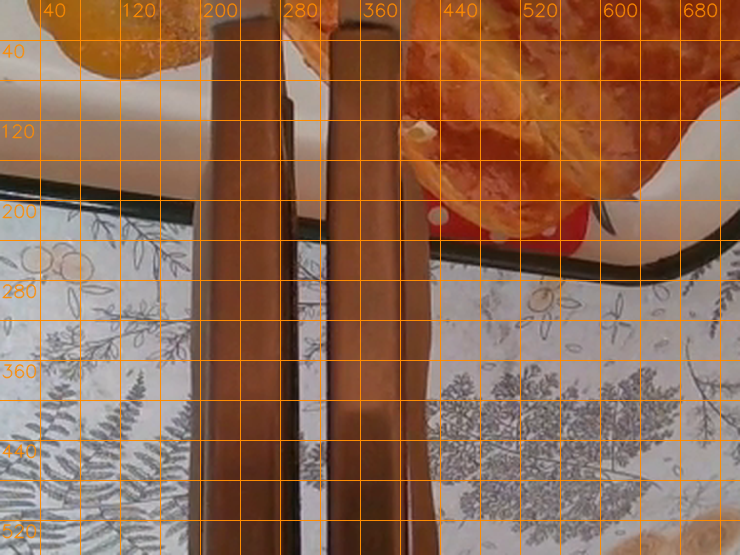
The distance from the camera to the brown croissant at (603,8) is 167 mm.
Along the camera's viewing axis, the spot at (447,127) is 186 mm out.
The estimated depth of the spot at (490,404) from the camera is 274 mm.
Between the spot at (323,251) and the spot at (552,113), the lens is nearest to the spot at (552,113).
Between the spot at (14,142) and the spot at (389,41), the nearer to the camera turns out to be the spot at (389,41).
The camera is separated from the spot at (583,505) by 320 mm.
